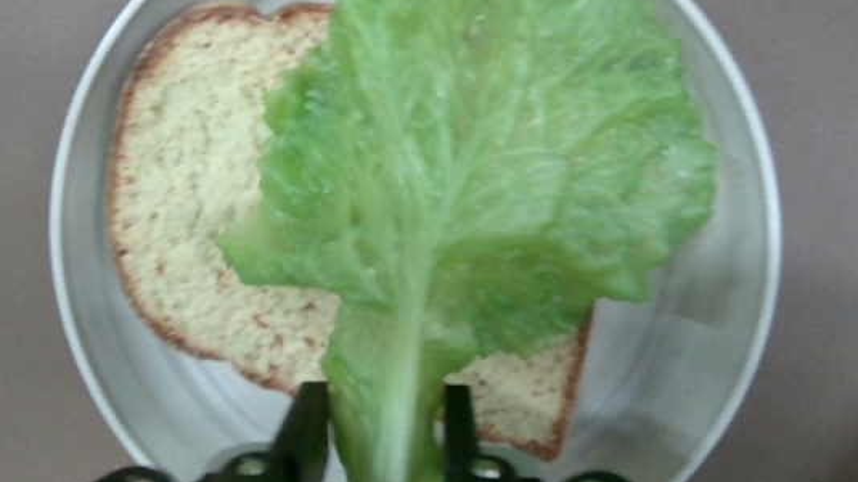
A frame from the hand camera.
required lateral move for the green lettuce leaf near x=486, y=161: right
